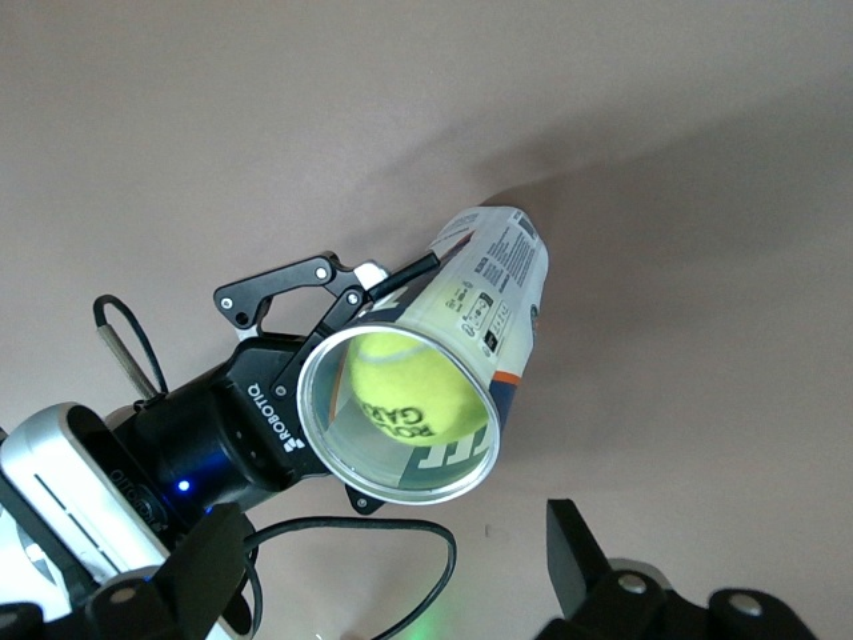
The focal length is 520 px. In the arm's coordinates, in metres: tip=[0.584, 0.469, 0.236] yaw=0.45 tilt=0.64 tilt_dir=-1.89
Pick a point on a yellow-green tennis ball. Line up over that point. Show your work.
Yellow-green tennis ball: at (409, 390)
Going straight down, the gripper lands at: (463, 408)
Offset right in the image ~ -0.021 m
Offset up in the image ~ 0.005 m
Image right, in the arm's axes = (cos(yaw), sin(yaw)) = (cos(0.45), sin(0.45)) = (0.900, 0.435)
Image up, in the arm's axes = (-sin(yaw), cos(yaw)) = (-0.435, 0.900)
Move = offset right * image right + offset up * image up = -0.021 * (0.900, 0.435) + 0.005 * (-0.435, 0.900) = (-0.021, -0.005) m
Goal = tip + move = (0.584, 0.469) + (-0.021, -0.005) = (0.563, 0.464) m
Distance to move = sqrt((-0.021)**2 + (-0.005)**2) = 0.022 m
Already lined up (within 0.02 m)? 0.022 >= 0.02, so no
